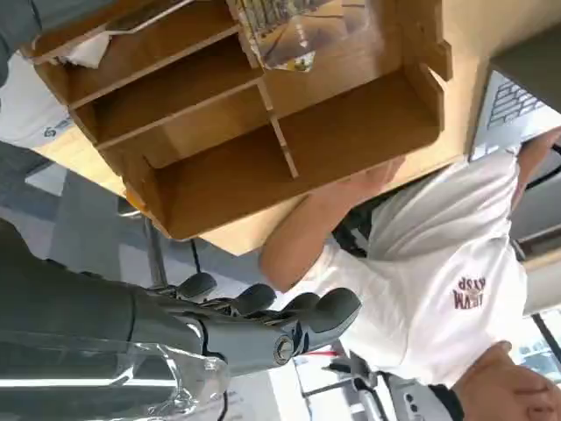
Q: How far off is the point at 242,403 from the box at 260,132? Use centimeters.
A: It comes to 557.7 centimetres.
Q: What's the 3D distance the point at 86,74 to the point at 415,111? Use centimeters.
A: Looks like 20.5 centimetres.
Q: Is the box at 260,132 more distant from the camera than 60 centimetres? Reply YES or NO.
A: NO
